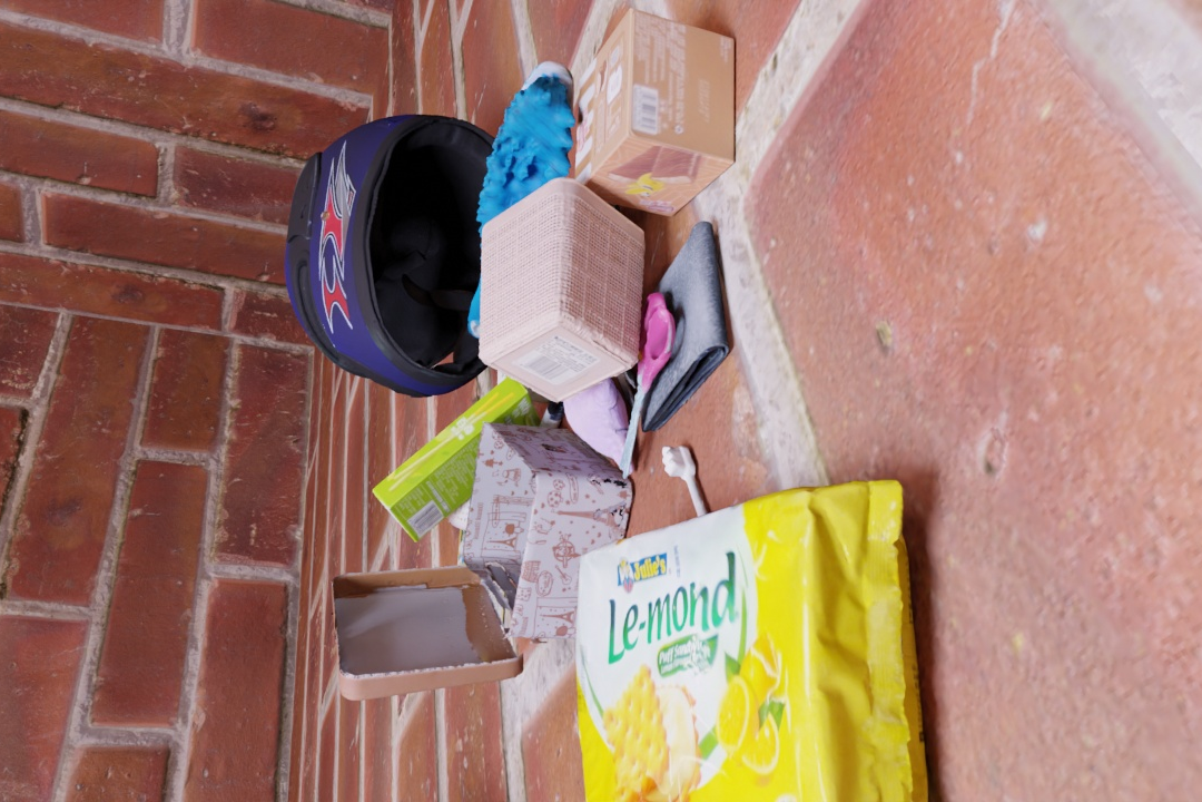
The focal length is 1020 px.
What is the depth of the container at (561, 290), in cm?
68.6
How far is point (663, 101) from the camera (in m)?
0.651
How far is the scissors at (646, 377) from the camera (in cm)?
69.7
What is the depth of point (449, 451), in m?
0.889
